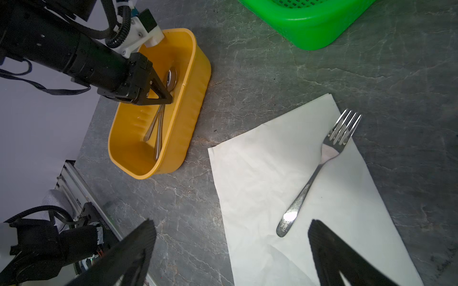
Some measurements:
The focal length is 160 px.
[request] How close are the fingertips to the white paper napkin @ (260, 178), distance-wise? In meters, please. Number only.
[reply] 0.141
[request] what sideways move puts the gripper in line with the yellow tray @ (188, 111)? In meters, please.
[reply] left 0.067
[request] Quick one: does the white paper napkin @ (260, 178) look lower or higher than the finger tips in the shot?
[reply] higher
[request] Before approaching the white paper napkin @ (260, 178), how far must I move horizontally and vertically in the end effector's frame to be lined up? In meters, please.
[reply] right 0.044, down 0.064
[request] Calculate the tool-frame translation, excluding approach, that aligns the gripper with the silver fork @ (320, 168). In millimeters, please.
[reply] right 110, down 32
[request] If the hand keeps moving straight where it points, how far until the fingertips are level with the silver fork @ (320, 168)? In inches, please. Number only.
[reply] 3.8
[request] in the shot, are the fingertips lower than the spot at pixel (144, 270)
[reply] no
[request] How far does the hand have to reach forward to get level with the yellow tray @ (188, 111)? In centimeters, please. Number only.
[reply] 19.7
